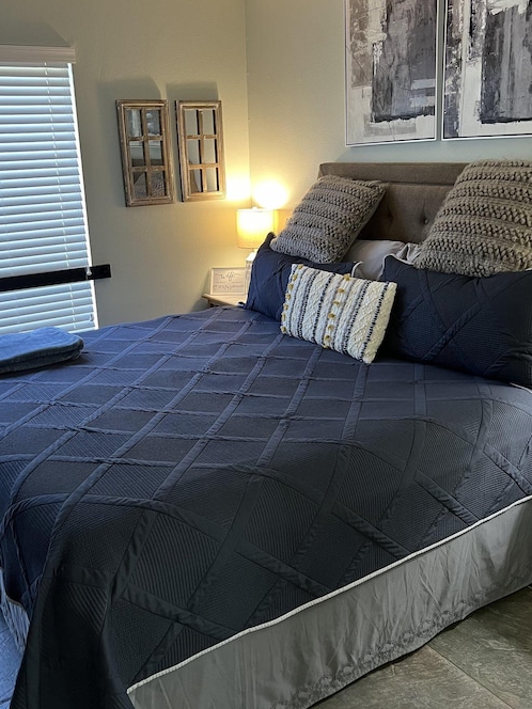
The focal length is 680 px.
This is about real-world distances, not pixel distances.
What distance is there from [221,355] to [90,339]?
720 mm

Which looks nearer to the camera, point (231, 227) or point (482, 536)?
point (482, 536)

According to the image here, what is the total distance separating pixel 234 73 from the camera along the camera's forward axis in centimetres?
425

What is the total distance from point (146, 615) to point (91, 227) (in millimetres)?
2805

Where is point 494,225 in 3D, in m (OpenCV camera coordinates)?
(0.83, -0.47, 2.46)

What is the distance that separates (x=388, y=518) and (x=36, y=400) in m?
1.24

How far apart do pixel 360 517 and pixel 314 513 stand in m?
0.15

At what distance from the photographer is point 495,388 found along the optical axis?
223 cm

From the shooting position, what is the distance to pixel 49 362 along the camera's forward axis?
8.87ft

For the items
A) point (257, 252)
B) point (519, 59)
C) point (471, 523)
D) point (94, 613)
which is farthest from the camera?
point (257, 252)

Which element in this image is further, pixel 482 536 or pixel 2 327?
pixel 2 327

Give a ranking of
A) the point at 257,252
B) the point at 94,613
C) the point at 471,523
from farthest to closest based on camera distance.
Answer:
1. the point at 257,252
2. the point at 471,523
3. the point at 94,613

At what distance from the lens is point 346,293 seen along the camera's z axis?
274cm

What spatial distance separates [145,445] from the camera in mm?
1943

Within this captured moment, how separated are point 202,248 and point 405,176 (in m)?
1.58

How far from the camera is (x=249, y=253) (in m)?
4.49

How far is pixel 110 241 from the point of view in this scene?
3986mm

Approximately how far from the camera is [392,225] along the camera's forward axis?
3236 millimetres

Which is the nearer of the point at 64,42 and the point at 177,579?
the point at 177,579

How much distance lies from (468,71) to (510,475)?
5.79 feet

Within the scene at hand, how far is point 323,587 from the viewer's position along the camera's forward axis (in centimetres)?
182

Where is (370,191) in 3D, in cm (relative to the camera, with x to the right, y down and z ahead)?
(49, -77, 318)

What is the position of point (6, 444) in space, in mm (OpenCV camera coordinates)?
(-769, 267, 2005)
